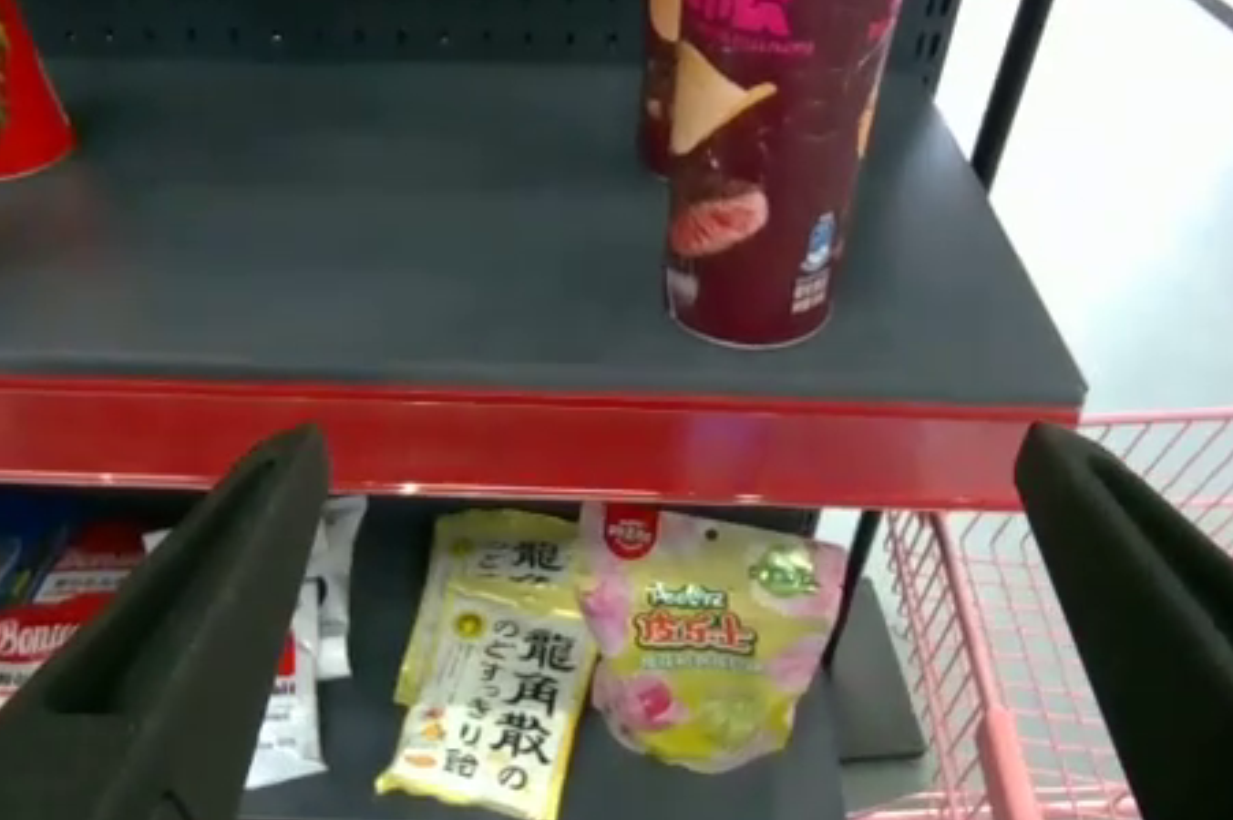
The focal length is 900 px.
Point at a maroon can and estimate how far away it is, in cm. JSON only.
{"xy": [780, 56], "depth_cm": 25.4}
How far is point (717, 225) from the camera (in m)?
0.300
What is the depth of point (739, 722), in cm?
62.5
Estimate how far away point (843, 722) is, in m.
1.183
